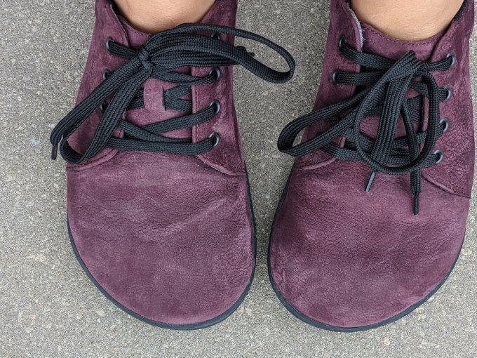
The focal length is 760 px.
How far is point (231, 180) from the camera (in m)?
0.422
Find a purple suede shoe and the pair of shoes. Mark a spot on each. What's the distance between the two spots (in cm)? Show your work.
Purple suede shoe: at (377, 172), depth ≈ 40.7 cm
Pair of shoes: at (201, 179), depth ≈ 41.2 cm
Offset across the image ≈ 9.4 cm
Depth offset = 41.2 - 40.7 = 0.5 cm
Straight-line distance = sqrt(offset across the image^2 + depth offset^2) = sqrt(9.4^2 + 0.5^2) = 9.4 cm
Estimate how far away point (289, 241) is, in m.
0.424
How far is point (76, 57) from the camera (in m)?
0.468
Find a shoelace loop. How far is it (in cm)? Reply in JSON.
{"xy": [163, 70], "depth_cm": 38.8}
